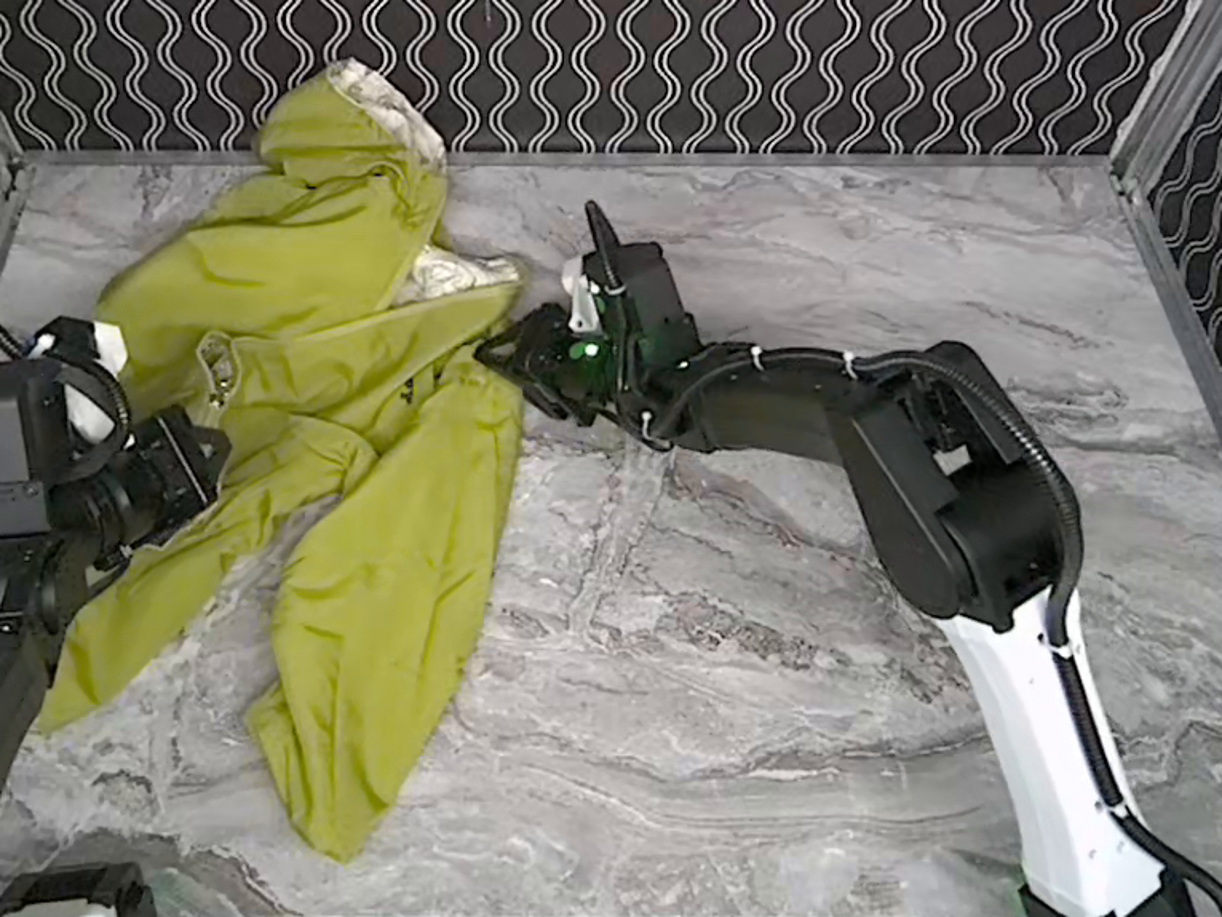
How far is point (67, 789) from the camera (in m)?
0.841
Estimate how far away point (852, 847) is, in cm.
82.0
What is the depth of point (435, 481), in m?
0.943
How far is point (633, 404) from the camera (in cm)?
85.9
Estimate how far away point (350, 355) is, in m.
1.033
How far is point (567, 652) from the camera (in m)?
0.904
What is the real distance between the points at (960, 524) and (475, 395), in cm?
48.2
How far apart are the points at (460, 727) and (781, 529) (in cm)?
30.3
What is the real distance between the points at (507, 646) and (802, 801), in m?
0.236
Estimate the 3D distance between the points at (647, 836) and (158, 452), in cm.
42.8
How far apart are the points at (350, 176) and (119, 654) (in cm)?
46.2
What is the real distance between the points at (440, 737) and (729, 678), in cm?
21.9
